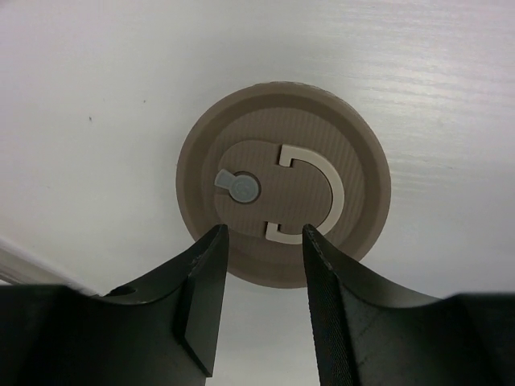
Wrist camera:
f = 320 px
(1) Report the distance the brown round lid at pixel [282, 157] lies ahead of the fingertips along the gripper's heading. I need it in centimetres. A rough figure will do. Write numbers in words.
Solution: four centimetres
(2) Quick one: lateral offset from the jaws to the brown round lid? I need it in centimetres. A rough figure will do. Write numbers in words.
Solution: one centimetre right
